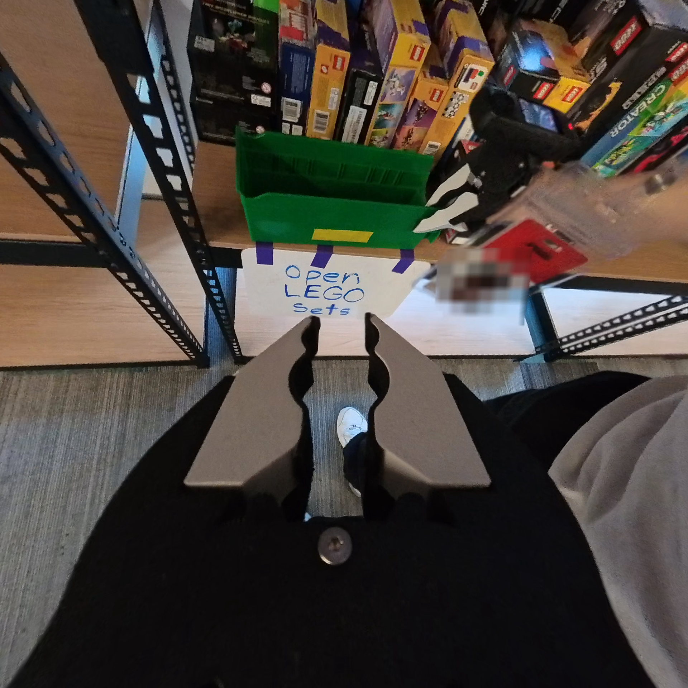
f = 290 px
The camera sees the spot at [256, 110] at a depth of 43.7 centimeters.
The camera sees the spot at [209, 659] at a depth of 3.9 centimeters.
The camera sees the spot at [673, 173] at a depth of 28.4 centimeters.
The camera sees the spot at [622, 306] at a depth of 144.5 centimeters.
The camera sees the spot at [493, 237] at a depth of 38.6 centimeters.
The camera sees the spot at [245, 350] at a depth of 94.5 centimeters.
